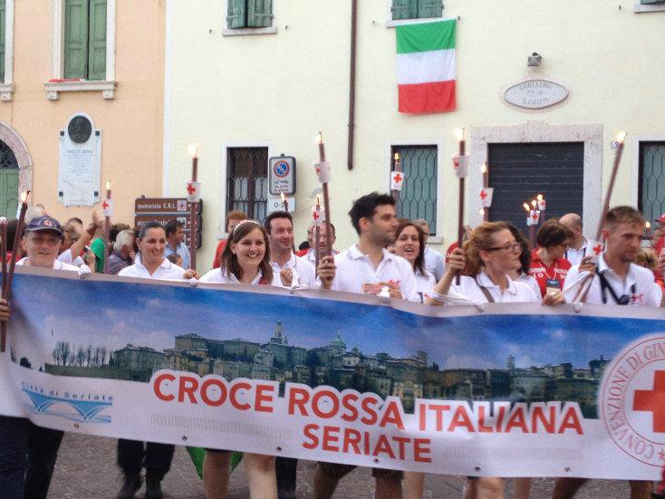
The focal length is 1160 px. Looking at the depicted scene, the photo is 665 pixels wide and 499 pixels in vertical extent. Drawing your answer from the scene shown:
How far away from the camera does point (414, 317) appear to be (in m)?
6.13

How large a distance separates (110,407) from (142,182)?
1600cm

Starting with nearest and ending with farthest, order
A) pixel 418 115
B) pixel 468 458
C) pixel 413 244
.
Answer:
1. pixel 468 458
2. pixel 413 244
3. pixel 418 115

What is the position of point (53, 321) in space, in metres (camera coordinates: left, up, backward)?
(1.60, -0.41, -6.68)

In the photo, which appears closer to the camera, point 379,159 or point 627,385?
point 627,385

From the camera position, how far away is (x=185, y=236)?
67.3 ft

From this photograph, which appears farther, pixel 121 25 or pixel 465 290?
pixel 121 25

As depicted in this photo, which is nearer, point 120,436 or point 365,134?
point 120,436

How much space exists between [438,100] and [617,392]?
1441cm

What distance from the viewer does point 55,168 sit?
22.8 metres

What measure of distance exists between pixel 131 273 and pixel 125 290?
596 millimetres

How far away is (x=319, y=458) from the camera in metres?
6.20

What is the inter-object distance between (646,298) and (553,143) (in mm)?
13497

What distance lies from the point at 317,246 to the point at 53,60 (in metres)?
16.5

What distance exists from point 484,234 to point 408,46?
1424cm

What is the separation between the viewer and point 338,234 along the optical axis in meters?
20.5

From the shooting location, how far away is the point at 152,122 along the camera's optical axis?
2221 cm

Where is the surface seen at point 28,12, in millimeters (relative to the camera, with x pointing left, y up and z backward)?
(6073, 4744, -23149)

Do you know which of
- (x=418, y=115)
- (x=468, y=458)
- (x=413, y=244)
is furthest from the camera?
(x=418, y=115)

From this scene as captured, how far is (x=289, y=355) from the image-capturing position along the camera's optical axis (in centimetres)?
633

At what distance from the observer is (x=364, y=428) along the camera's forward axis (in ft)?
20.1

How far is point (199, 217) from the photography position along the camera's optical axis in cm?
2183

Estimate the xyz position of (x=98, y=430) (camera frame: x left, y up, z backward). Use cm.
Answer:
(133, -103, -657)
